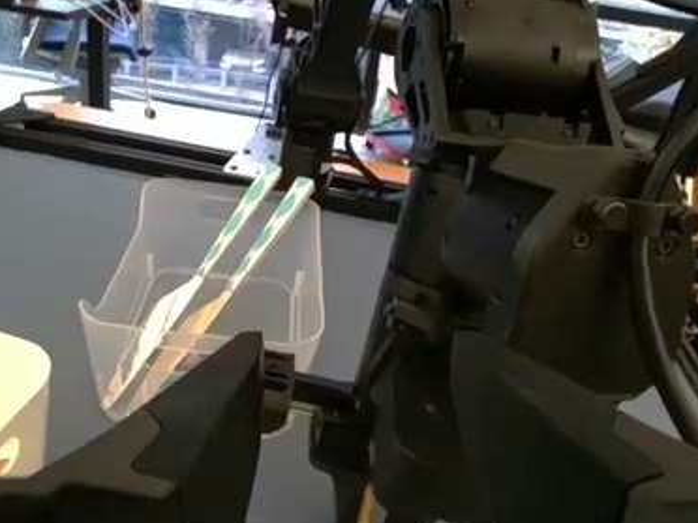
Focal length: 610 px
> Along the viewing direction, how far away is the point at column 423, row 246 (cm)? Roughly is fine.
That's 25 cm.
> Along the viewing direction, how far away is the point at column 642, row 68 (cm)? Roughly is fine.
That's 57 cm.
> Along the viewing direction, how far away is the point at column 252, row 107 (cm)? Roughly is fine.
That's 342 cm.
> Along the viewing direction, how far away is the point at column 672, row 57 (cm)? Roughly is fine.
That's 56 cm.
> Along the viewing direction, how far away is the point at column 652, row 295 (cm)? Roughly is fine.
That's 18 cm.
